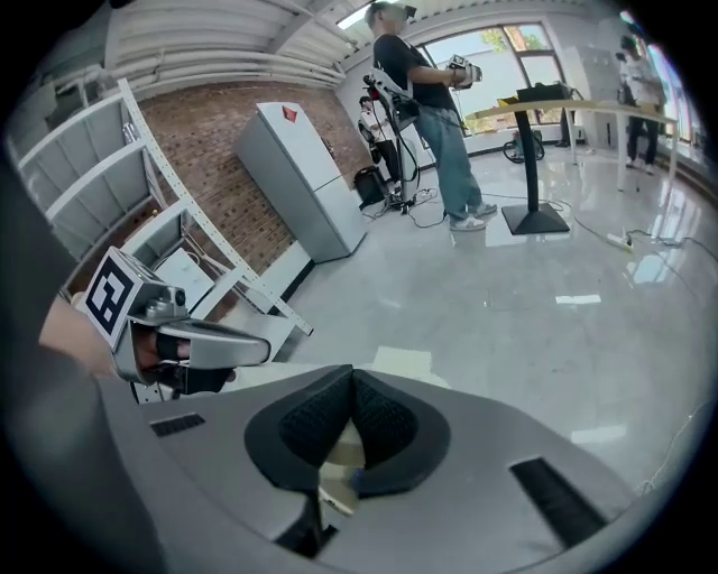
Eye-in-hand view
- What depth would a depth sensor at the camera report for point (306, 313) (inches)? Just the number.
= 50.5
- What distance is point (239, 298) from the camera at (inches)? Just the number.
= 49.2
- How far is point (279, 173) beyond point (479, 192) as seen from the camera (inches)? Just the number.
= 8.6
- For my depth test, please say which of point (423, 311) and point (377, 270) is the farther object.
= point (377, 270)
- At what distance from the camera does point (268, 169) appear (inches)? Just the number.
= 45.9
